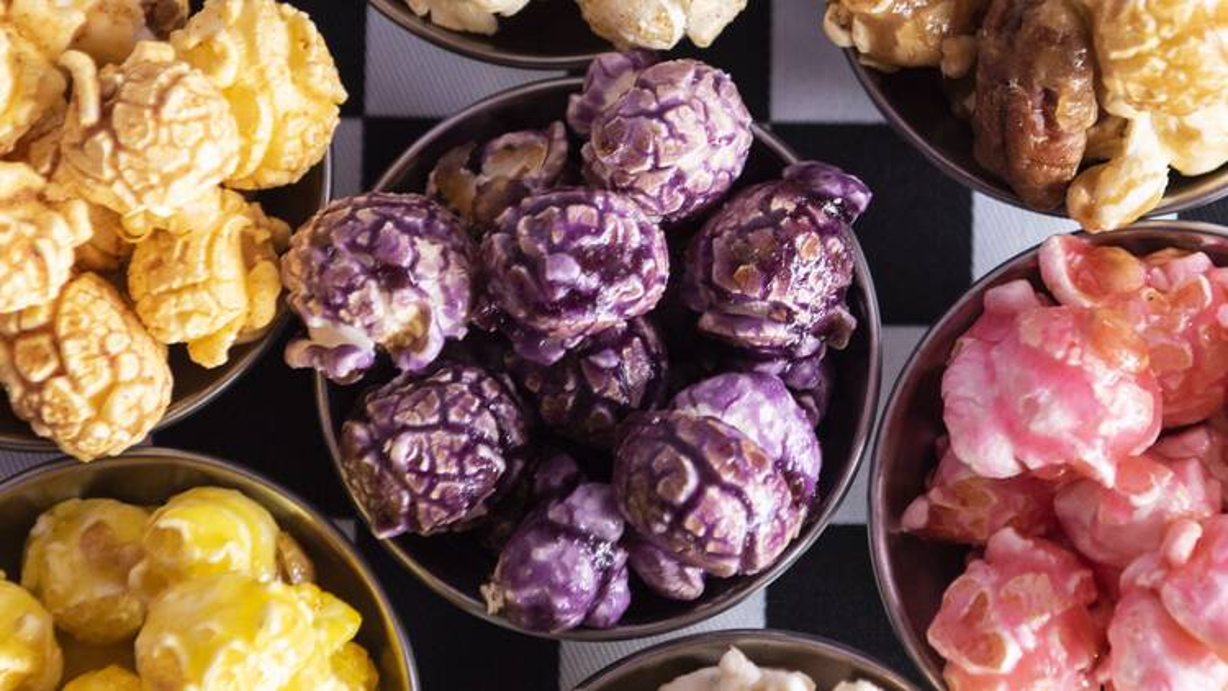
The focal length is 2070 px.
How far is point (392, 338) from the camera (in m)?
0.278
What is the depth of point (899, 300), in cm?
32.4
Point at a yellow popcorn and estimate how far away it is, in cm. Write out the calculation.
Position in the image: (146, 138)
Edges: (69, 51), (212, 220)
Apparent span = √((212 - 69)² + (220 - 51)²) = 221 px
Physical span ≈ 2.8 cm
Depth = focal length · physical span / apparent span = 2070 · 2.8 / 221 = 26.2 cm
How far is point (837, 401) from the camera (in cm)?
29.7
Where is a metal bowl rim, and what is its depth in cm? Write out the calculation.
Position in the image: (796, 544)
Edges: (315, 377), (840, 500)
Apparent span = √((840 - 315)² + (500 - 377)²) = 539 px
Physical span ≈ 7.5 cm
Depth = focal length · physical span / apparent span = 2070 · 7.5 / 539 = 28.8 cm
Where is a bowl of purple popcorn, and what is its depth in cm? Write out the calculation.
Position in the image: (593, 352)
Edges: (323, 416), (873, 289)
Apparent span = √((873 - 323)² + (416 - 289)²) = 564 px
Physical span ≈ 7.7 cm
Depth = focal length · physical span / apparent span = 2070 · 7.7 / 564 = 28.3 cm
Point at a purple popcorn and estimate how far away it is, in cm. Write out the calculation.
Position in the image: (778, 264)
Edges: (729, 343), (837, 169)
Apparent span = √((837 - 729)² + (343 - 169)²) = 205 px
Physical span ≈ 2.8 cm
Depth = focal length · physical span / apparent span = 2070 · 2.8 / 205 = 28.3 cm
